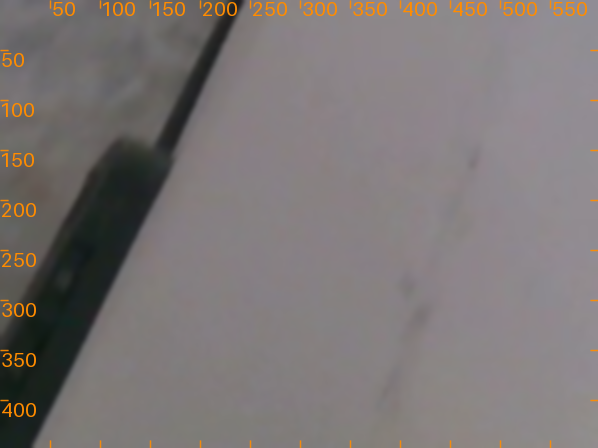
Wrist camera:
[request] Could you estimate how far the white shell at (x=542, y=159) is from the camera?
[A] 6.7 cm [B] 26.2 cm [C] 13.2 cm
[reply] [C]
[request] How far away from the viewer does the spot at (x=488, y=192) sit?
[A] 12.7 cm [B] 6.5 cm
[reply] [A]
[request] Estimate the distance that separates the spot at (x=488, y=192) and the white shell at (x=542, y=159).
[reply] 1.2 cm.
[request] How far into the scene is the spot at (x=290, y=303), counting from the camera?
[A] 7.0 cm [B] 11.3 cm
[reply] [B]
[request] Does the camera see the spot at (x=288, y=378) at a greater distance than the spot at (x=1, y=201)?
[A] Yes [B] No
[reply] [B]
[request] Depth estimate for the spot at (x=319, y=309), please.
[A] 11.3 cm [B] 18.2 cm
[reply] [A]
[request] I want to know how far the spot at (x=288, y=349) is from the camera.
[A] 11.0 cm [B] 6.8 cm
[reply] [A]
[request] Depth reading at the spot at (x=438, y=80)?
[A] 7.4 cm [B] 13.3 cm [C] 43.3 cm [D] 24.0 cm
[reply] [B]
